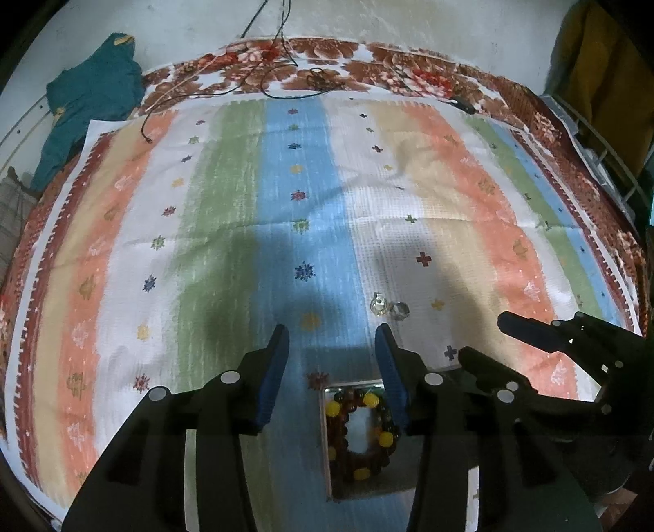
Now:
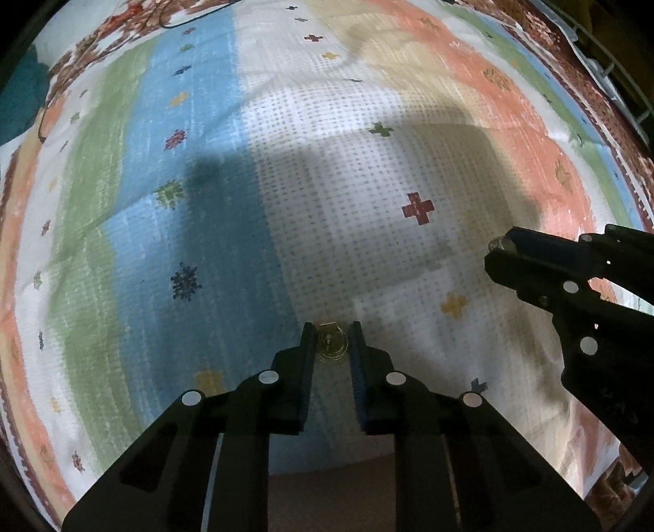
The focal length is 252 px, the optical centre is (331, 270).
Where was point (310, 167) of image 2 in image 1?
[376, 231]
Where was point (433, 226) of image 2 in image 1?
[430, 268]
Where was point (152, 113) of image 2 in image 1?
[278, 170]
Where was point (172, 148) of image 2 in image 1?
[298, 200]
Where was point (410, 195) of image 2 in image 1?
[420, 252]
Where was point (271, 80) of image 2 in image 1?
[357, 177]
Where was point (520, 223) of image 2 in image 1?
[479, 272]
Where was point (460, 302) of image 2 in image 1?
[441, 303]
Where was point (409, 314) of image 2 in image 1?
[415, 303]
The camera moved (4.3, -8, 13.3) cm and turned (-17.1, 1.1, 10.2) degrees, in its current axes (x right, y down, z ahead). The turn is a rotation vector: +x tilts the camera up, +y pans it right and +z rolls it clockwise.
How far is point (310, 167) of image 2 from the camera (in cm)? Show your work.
In image 1: (376, 231)
Lens distortion: small
Corrected for the turn = (376, 231) rotated by (17.1, -1.1, -10.2) degrees = (360, 140)
Shift in x = 360 − 310 = 50 px
Pixels from centre = 360 − 331 = 29 px
Depth = (focal length × move right − pixels from centre × move ahead) / shift = (252 × 4.3 − 29 × 13.3) / 50 = (1083.6 − 385.7) / 50 = 697.9 / 50 = 14.0 cm
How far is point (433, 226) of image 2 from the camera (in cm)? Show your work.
In image 1: (430, 268)
Lens distortion: too large to triangulate
Depth ≈ 13.2 cm
